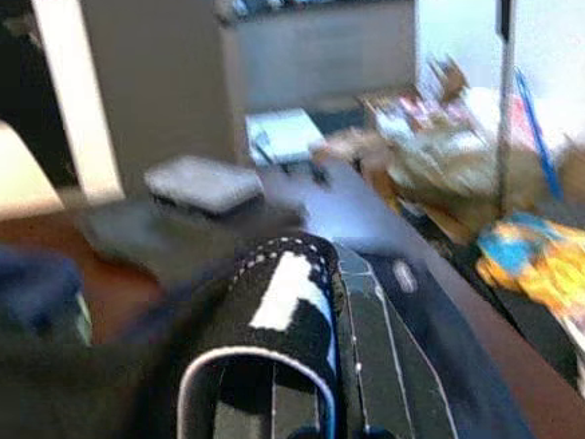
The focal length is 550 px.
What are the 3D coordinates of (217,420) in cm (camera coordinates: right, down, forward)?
(-0.9, 2.3, 6.4)

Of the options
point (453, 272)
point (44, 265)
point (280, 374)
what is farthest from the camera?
point (453, 272)

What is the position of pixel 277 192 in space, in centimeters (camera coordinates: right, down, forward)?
(-2.3, -4.2, 81.3)

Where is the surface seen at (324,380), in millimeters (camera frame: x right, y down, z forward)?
(4, 19, 64)

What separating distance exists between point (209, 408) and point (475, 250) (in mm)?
750

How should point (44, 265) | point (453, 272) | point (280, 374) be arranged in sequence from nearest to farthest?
point (280, 374), point (44, 265), point (453, 272)

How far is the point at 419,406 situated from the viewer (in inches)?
2.66

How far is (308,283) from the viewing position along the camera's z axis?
0.080 meters

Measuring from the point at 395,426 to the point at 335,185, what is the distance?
76.4 cm

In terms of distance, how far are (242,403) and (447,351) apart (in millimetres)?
367

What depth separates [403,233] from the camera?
684 mm

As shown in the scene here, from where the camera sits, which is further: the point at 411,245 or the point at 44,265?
the point at 411,245

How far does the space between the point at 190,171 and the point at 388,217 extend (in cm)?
27.5

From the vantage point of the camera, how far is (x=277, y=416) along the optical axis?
0.064 metres

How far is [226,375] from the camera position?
68mm

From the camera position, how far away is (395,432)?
0.063 meters

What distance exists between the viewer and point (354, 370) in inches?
2.72

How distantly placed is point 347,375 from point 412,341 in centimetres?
1.2

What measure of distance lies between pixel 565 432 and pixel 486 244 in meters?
0.405

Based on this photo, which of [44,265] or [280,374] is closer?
[280,374]

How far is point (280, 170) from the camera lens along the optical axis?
89.3cm

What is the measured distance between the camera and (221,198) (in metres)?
0.670
